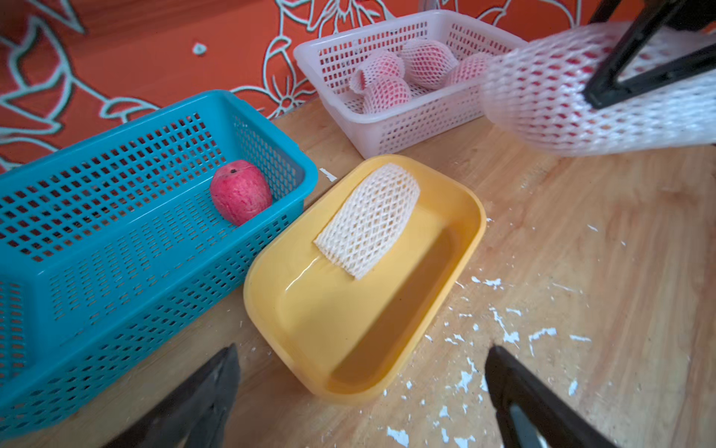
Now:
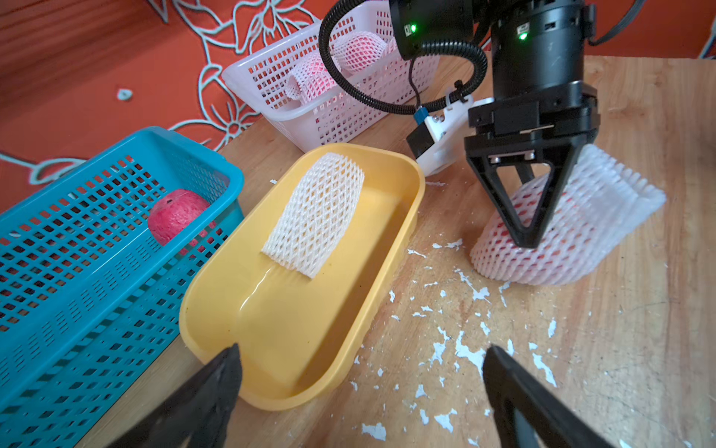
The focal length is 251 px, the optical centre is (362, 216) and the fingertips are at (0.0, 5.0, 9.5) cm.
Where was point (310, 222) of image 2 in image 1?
[366, 228]
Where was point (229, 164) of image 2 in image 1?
[304, 156]
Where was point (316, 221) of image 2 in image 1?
[372, 228]
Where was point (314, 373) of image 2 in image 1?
[356, 373]
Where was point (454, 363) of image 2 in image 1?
[478, 394]
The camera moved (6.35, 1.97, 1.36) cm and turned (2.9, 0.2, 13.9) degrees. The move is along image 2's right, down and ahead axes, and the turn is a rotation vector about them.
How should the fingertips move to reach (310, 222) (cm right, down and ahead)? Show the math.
In image 1: (366, 228)
Lens distortion: small
Corrected for the turn = (366, 228) rotated by (-2.9, -0.2, -13.9) degrees = (369, 239)
Disparity in x = 369 - 310 = 59 px
Pixels from centre = 369 - 362 = 7 px
Depth = (focal length * move right - pixels from centre * move ahead) / disparity = (251 * 6.35 - 7 * 1.36) / 59 = (1593.85 - 9.52) / 59 = 1584.33 / 59 = 26.9 cm
Right of the camera = (x - centre x) * depth / focal length = (310 - 362) * 26.9 / 251 = -5.6 cm
Down from the camera = (y - centre y) * depth / focal length = (222 - 216) * 26.9 / 251 = 0.6 cm
From the fingertips = (right, down, depth) - fingertips = (-5.6, 0.6, 26.9) - (0.0, 5.0, 9.5) = (-5.6, -4.4, 17.4) cm
If I closed now, would that point be between the fingertips? no
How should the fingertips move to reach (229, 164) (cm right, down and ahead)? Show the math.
In image 1: (304, 156)
Lens distortion: small
Corrected for the turn = (304, 156) rotated by (-2.9, -0.2, -13.9) degrees = (293, 185)
Disparity in x = 293 - 229 = 64 px
Pixels from centre = 293 - 362 = -69 px
Depth = (focal length * move right - pixels from centre * move ahead) / disparity = (251 * 6.35 - (-69) * 1.36) / 64 = (1593.85 - (-93.84)) / 64 = 1687.69 / 64 = 26.4 cm
Right of the camera: about -14.0 cm
Down from the camera: about -5.1 cm
From the fingertips = (right, down, depth) - fingertips = (-14.0, -5.1, 26.4) - (0.0, 5.0, 9.5) = (-14.0, -10.1, 16.9) cm
If I closed now, would that point be between the fingertips? no
